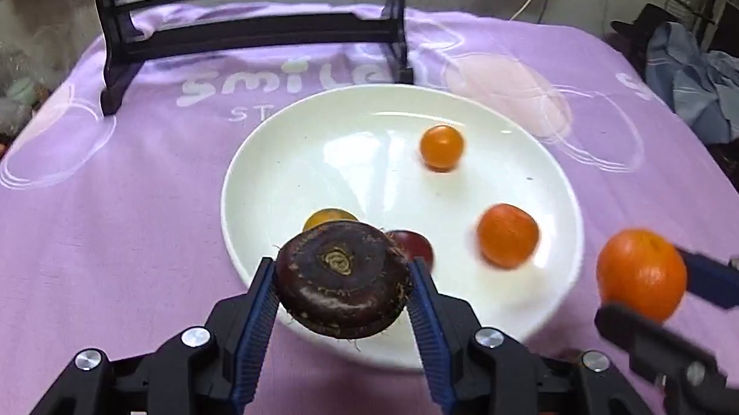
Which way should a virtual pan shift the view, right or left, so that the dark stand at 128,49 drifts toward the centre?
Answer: left
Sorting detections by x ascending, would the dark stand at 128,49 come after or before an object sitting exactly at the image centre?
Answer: before
